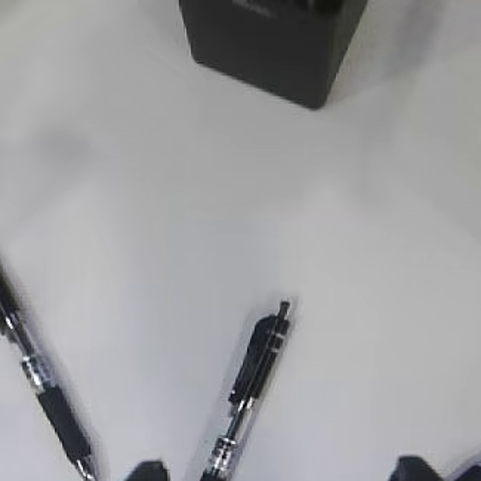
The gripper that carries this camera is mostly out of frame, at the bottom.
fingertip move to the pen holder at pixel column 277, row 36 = Right: 0.6 cm; up: 5.7 cm; forward: 23.9 cm
